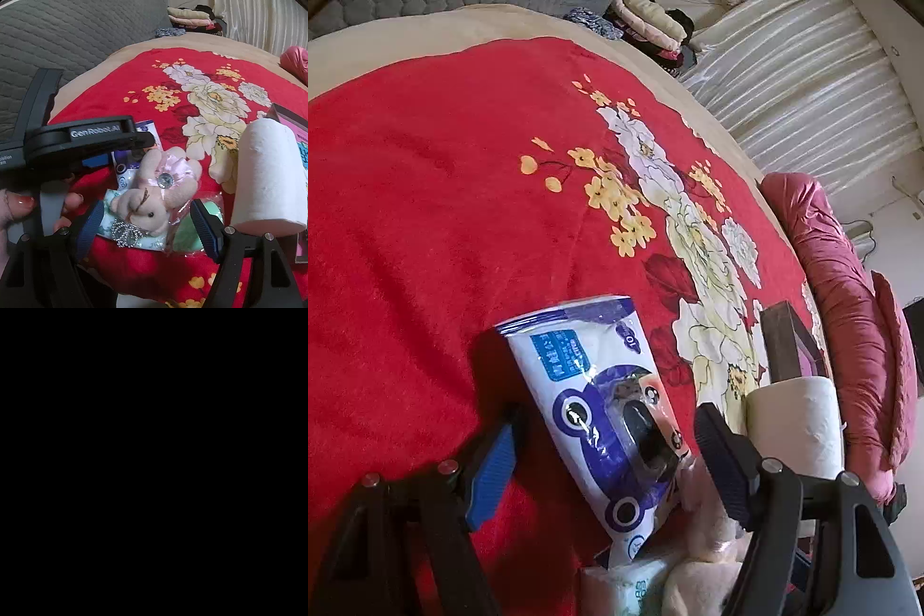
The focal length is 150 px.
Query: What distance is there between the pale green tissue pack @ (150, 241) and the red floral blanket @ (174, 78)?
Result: 0.385 meters
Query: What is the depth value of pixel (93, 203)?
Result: 0.100 meters
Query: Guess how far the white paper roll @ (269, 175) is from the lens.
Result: 0.101 meters
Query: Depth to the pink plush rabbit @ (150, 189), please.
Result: 0.129 meters
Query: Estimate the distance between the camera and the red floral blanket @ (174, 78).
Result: 0.365 meters
